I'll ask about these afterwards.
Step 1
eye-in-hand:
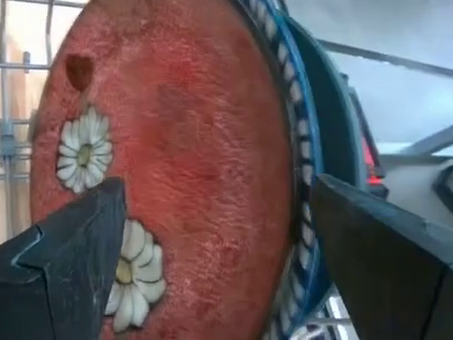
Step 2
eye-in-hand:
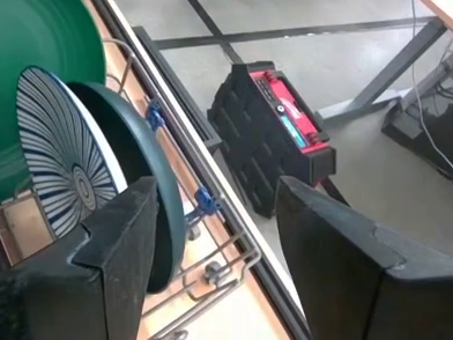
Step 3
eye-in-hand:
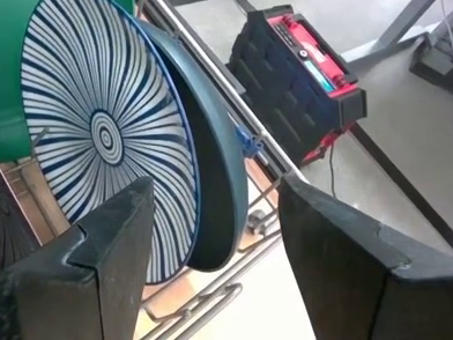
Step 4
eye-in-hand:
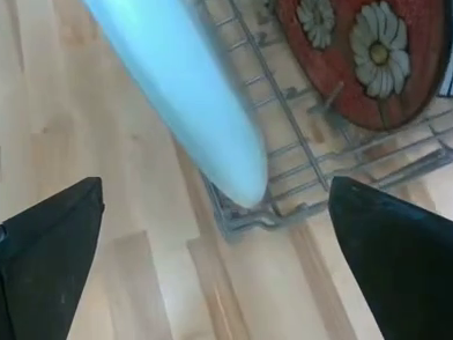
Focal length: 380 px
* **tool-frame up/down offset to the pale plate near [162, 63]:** Up 3 cm
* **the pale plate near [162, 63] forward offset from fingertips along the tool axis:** 2 cm
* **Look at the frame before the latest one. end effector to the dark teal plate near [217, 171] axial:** 8 cm
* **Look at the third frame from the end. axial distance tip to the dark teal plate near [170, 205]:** 11 cm
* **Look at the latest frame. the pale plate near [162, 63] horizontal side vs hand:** Left
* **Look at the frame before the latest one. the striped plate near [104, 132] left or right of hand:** Left
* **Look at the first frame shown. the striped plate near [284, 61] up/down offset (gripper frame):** Up 3 cm
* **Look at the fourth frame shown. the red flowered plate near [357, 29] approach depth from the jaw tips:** 16 cm
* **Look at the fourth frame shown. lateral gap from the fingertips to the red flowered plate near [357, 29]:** Right 10 cm
